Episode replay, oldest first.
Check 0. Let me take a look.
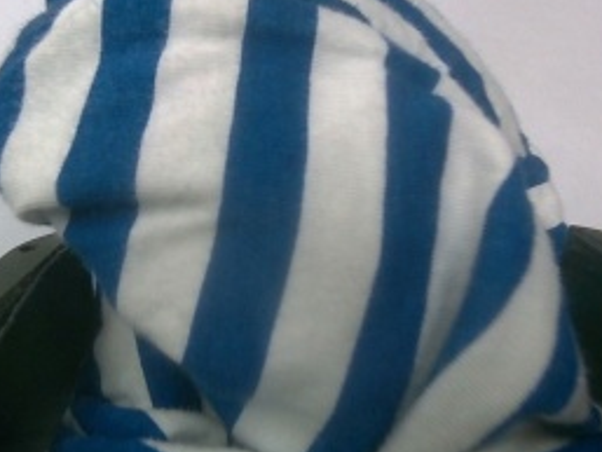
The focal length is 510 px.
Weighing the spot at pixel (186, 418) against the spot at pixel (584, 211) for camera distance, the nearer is the spot at pixel (186, 418).
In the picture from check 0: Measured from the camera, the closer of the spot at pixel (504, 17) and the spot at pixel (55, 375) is the spot at pixel (55, 375).
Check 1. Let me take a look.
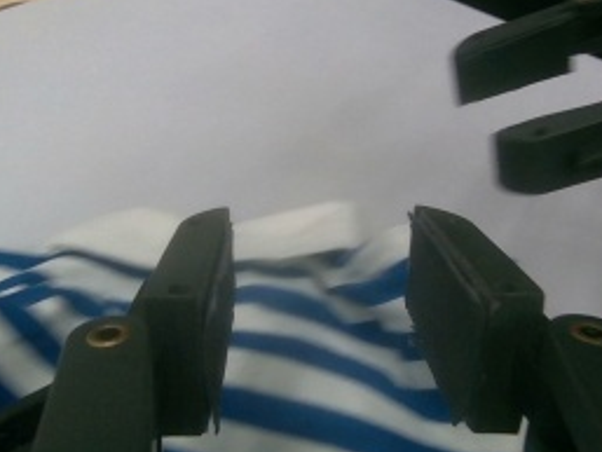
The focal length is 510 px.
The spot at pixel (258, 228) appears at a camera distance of 23 cm.
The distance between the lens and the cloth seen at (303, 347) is 19 cm.
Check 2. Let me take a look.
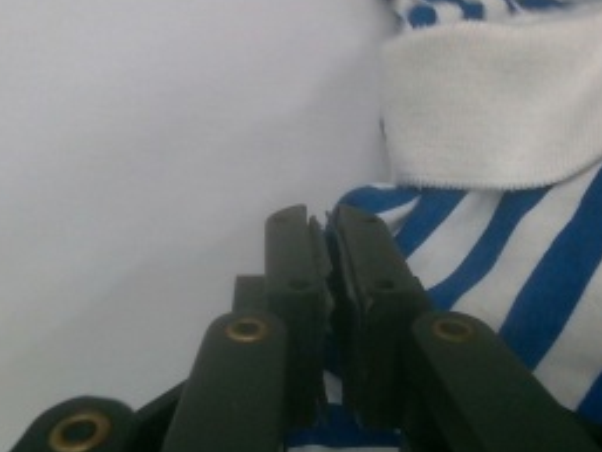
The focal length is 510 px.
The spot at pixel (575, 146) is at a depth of 14 cm.
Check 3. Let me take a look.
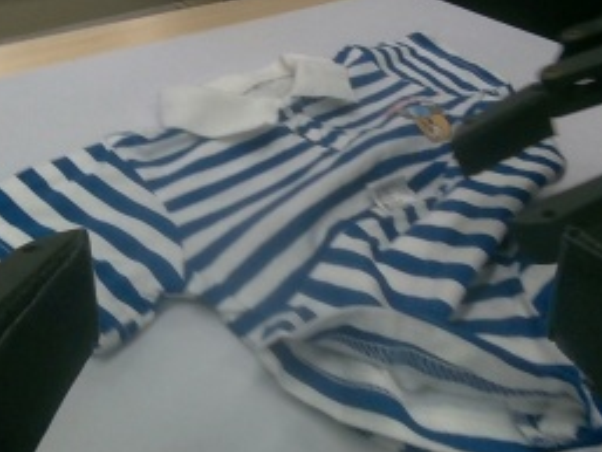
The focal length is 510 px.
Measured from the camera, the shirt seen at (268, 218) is 25 cm away.
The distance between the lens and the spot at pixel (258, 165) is 28 cm.
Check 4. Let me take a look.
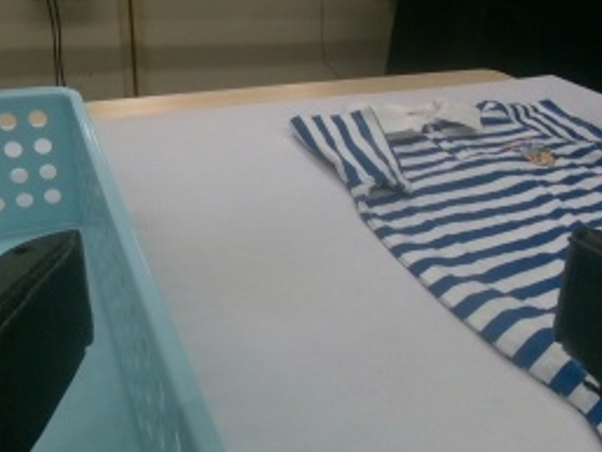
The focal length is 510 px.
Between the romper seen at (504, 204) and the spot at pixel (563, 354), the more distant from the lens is the romper seen at (504, 204).
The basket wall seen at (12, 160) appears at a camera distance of 27 cm.
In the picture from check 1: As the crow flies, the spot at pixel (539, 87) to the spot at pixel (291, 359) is 27 cm.
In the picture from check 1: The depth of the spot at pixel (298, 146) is 27 cm.
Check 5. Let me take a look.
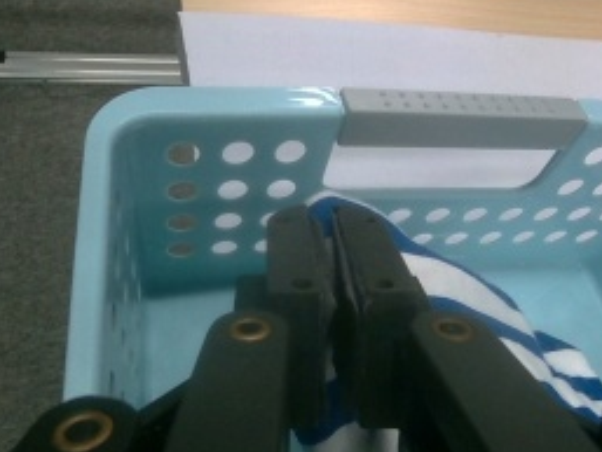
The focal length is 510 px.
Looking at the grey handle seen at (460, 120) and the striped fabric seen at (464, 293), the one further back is the grey handle.
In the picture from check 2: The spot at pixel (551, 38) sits 14 cm from the camera.
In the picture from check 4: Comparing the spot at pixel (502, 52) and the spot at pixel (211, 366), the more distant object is the spot at pixel (502, 52).
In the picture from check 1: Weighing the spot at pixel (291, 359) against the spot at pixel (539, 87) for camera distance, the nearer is the spot at pixel (291, 359).
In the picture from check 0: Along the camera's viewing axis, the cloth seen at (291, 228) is 5 cm out.
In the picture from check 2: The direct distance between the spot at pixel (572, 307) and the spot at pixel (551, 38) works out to 8 cm.
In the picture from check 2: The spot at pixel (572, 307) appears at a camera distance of 11 cm.
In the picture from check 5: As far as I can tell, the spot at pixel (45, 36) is 111 cm from the camera.
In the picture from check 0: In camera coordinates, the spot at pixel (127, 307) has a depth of 6 cm.
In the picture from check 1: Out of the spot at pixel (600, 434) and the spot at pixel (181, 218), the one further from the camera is the spot at pixel (181, 218).
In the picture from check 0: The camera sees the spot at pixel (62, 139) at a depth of 5 cm.
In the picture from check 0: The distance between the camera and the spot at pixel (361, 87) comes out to 6 cm.
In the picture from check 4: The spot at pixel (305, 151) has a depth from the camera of 42 cm.
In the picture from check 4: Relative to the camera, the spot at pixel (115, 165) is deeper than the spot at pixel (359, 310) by 10 cm.
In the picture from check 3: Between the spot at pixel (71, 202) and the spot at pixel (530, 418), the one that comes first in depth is the spot at pixel (530, 418).
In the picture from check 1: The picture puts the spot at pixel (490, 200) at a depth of 26 cm.
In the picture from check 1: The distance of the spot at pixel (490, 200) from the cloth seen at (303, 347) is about 13 cm.
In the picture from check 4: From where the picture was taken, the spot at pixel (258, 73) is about 166 cm away.
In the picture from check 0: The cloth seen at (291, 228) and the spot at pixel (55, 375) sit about 5 cm from each other.
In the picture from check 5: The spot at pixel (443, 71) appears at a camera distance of 30 cm.
